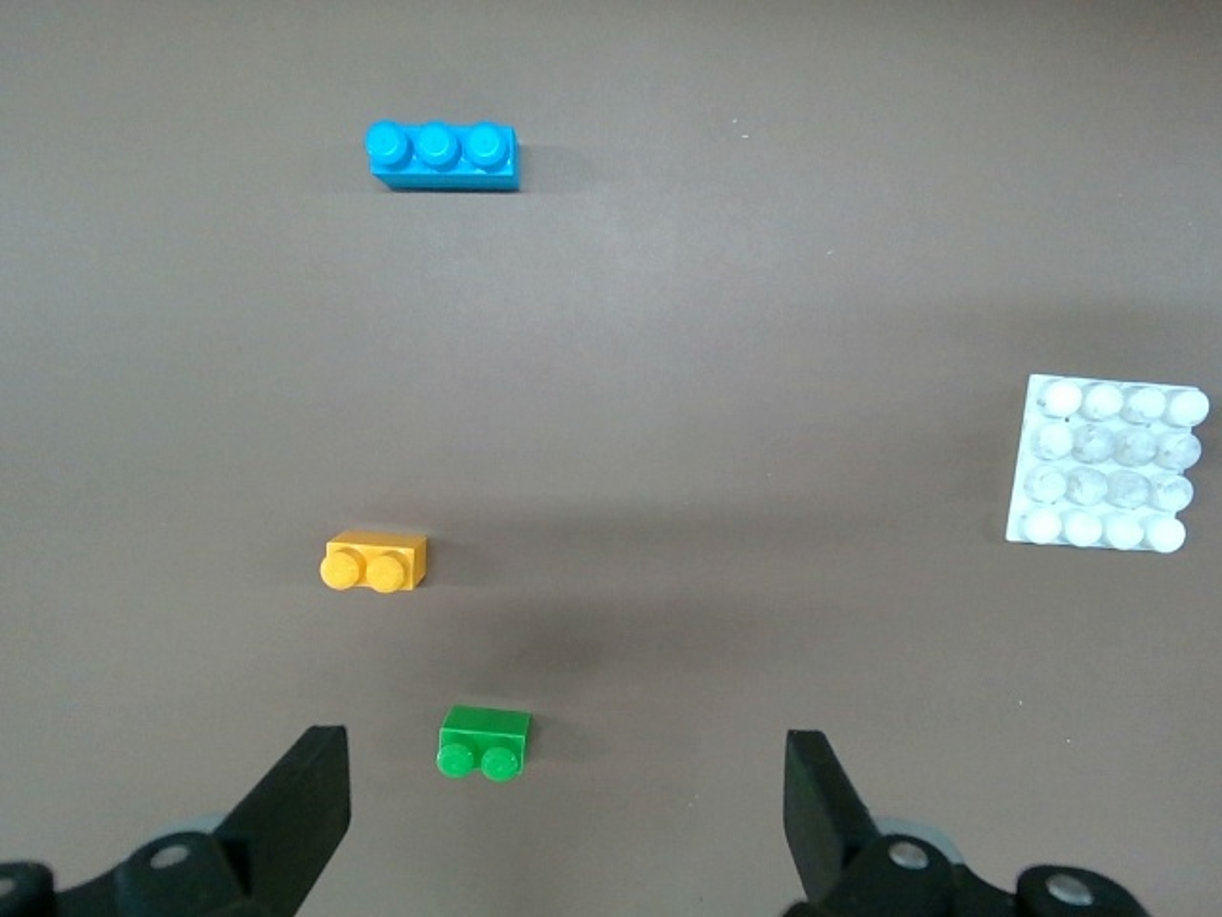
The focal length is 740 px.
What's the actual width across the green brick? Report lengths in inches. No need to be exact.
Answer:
2
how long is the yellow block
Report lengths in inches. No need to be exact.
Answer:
3
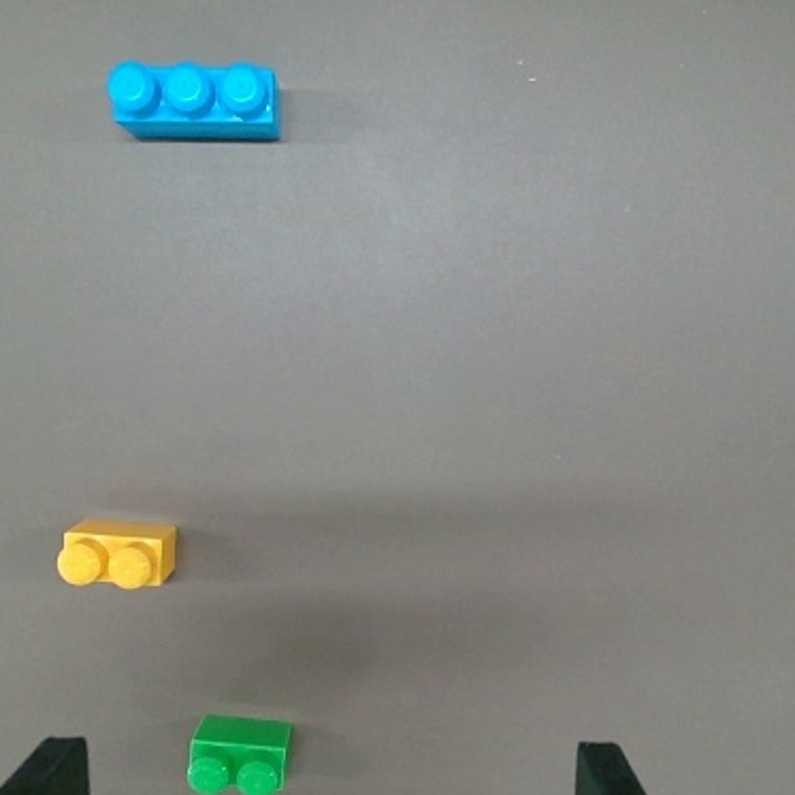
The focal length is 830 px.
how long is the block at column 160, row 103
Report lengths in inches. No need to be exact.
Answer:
4
